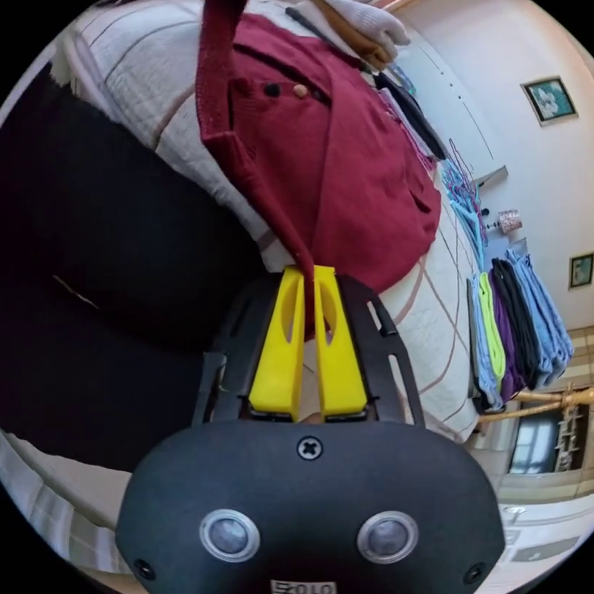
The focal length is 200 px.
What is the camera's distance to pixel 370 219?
0.705 ft

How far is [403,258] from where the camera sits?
0.780ft

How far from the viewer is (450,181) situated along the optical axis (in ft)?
2.182

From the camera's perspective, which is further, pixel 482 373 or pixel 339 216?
pixel 482 373

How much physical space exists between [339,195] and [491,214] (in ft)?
9.066

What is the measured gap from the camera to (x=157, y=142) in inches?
6.49

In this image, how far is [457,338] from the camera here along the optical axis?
36.6cm

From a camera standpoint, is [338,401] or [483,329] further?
[483,329]

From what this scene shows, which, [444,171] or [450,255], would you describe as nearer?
[450,255]

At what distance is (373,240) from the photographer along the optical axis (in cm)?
21.6

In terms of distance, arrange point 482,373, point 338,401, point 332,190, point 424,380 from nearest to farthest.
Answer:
point 338,401
point 332,190
point 424,380
point 482,373

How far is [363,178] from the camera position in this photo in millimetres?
213

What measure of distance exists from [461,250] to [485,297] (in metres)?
0.182

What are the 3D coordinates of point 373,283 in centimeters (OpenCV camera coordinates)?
(8.6, -1.5, 21.8)

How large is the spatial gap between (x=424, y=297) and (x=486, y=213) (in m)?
2.604

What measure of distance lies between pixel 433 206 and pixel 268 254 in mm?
395

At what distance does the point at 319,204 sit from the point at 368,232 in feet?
0.216

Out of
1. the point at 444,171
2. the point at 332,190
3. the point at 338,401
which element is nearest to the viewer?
the point at 338,401

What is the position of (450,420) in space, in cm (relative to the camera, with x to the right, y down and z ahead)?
(40.2, 33.3, 38.9)

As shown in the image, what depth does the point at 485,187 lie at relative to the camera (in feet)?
4.714

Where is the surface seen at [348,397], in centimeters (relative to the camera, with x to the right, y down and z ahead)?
(1.7, 3.5, 6.4)

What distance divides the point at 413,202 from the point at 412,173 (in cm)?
12.3

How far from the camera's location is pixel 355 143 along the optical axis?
21.0 cm
